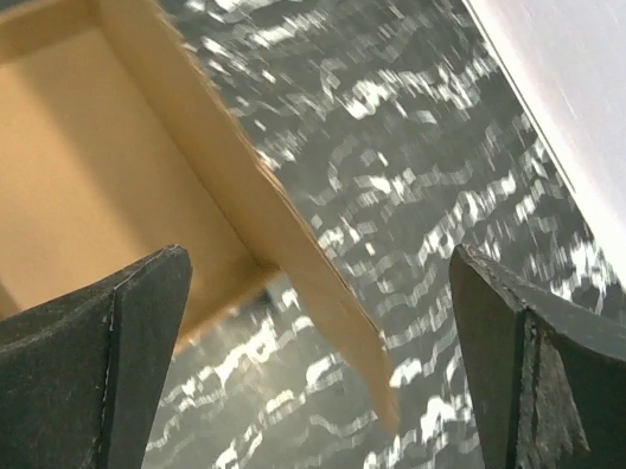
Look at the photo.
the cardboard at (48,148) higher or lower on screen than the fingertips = higher
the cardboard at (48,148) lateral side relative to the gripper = left
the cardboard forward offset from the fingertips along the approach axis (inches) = 8
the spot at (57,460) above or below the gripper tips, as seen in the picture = below
